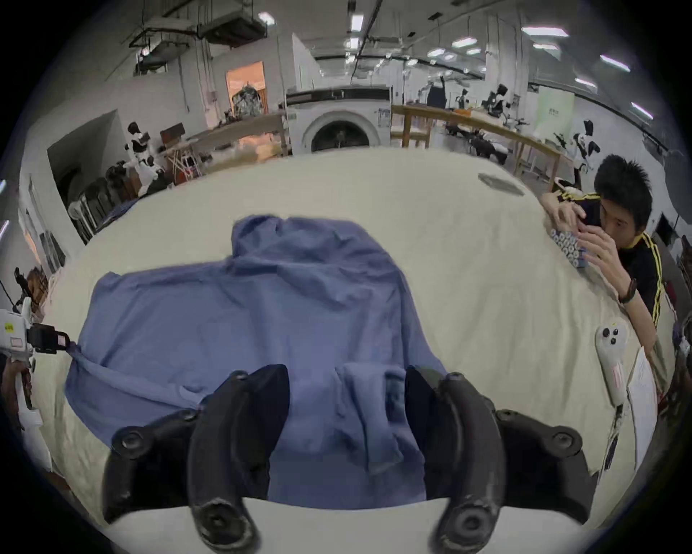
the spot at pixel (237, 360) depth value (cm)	17.8
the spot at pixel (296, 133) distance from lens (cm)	98.6
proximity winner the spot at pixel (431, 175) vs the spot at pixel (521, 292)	spot at pixel (521, 292)
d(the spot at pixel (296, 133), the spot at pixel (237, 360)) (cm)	123.8
